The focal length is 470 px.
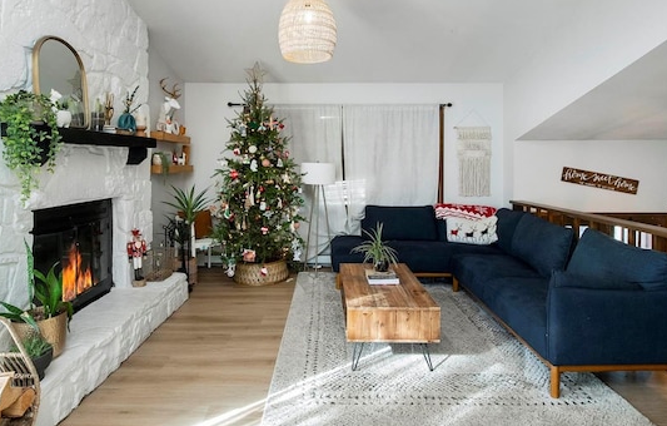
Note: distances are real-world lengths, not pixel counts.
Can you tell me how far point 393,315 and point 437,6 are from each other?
277 centimetres

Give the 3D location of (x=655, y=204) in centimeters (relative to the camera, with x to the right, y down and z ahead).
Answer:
(371, -9, 535)

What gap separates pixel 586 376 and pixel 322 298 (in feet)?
7.54

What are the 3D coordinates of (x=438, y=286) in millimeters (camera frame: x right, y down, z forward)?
(1082, 755, 4794)

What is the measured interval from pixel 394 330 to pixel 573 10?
3153 millimetres

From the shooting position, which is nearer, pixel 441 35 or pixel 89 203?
pixel 89 203

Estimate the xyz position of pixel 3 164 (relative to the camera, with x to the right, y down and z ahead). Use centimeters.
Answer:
(-165, -24, 238)

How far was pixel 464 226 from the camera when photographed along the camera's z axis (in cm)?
507

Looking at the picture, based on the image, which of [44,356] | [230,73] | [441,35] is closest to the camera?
[44,356]

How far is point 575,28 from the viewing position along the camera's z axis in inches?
156

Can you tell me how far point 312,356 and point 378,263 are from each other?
2.93 ft

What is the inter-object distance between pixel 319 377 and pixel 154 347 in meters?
1.23

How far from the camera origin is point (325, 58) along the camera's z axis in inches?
129

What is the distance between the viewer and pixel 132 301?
133 inches

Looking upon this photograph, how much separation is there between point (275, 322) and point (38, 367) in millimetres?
1801

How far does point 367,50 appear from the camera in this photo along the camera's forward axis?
191 inches

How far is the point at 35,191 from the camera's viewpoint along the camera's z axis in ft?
8.69

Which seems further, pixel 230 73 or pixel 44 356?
pixel 230 73

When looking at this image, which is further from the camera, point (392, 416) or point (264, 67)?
point (264, 67)

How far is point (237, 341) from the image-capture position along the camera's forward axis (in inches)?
129

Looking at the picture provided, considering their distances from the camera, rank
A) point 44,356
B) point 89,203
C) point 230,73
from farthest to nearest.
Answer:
point 230,73
point 89,203
point 44,356

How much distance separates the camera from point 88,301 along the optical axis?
327cm

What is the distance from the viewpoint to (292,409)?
92.0 inches
